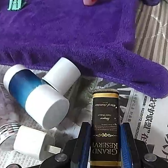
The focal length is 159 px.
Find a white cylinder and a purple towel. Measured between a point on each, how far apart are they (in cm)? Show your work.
White cylinder: at (64, 73), depth: about 15.2 cm
Purple towel: at (64, 27), depth: about 21.9 cm
Gap across the image: about 7.8 cm
Depth gap = 21.9 - 15.2 = 6.7 cm
Total distance = sqrt(gap across the image^2 + depth gap^2) = sqrt(7.8^2 + 6.7^2) = 10.3 cm
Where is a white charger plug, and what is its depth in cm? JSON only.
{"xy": [32, 142], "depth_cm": 11.8}
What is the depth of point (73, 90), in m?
0.17
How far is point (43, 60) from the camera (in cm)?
17.0
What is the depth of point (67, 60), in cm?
15.5
